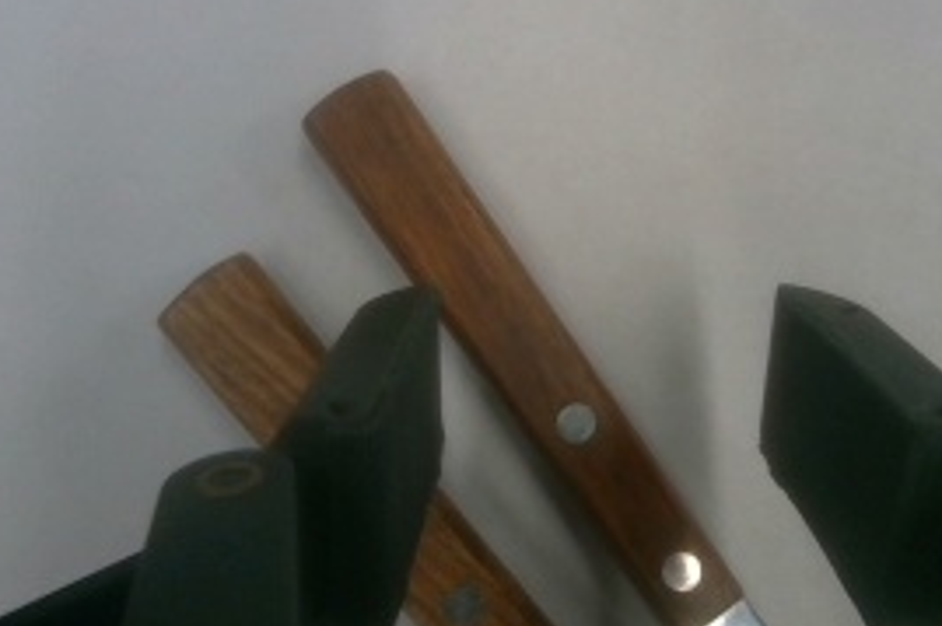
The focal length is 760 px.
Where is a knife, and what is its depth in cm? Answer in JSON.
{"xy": [372, 138], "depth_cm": 11.6}
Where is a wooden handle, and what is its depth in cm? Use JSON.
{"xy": [232, 326], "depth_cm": 11.2}
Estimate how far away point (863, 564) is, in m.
0.076
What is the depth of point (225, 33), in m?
0.127
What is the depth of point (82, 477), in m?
0.119
